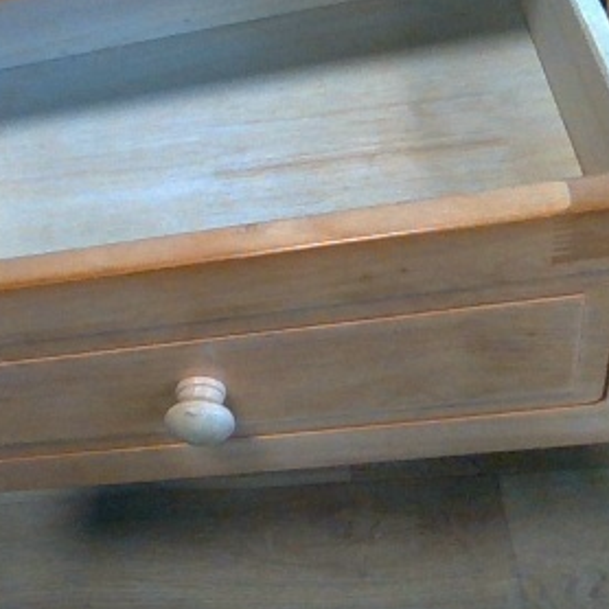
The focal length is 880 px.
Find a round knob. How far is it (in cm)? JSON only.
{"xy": [202, 421], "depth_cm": 30.3}
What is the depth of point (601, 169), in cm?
35.2
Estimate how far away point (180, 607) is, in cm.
61.0
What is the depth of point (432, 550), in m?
0.589
